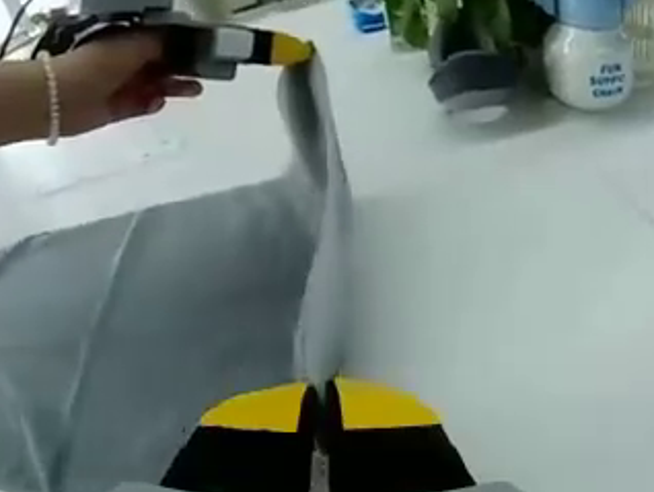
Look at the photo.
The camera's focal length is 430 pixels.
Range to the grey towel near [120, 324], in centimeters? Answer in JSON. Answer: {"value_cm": 35.5}
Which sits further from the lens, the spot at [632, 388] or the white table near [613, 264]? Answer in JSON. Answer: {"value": "white table near [613, 264]"}
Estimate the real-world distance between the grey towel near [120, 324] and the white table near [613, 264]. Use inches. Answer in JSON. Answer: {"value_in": 16.2}
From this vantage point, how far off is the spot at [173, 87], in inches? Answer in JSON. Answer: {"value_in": 11.6}
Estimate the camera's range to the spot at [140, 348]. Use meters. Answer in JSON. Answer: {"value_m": 0.330}
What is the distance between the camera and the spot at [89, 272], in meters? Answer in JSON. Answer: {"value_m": 0.416}
